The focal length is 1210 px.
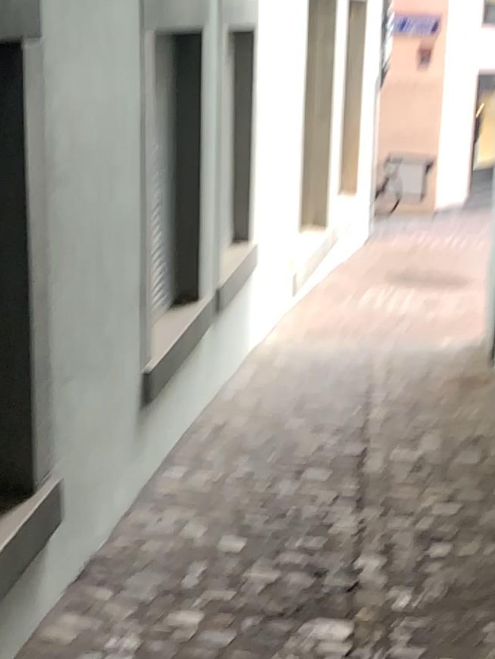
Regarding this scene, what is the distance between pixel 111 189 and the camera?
3924 millimetres

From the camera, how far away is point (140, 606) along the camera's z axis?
142 inches

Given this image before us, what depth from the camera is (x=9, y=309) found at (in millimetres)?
3167

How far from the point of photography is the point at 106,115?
12.6ft

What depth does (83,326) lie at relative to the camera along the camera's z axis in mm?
3763

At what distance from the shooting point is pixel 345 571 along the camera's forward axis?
3.91m

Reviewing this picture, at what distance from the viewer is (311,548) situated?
13.4 ft

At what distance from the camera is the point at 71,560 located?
12.6 ft

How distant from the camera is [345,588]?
3774 mm
